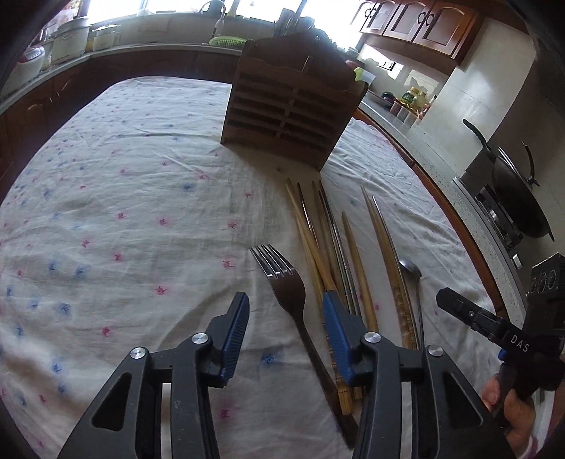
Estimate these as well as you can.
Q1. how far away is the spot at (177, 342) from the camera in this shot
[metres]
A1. 0.107 meters

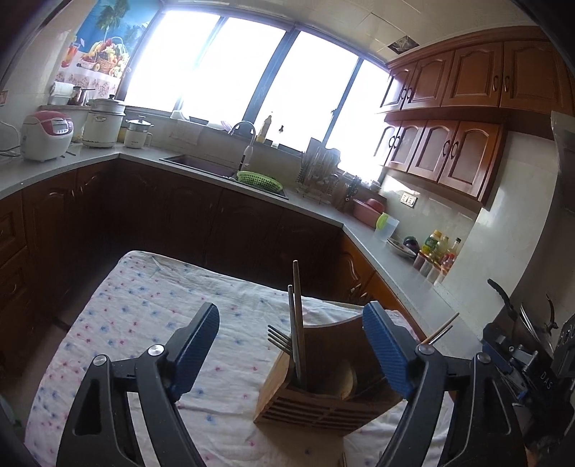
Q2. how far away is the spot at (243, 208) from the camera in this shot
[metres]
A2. 1.157 meters

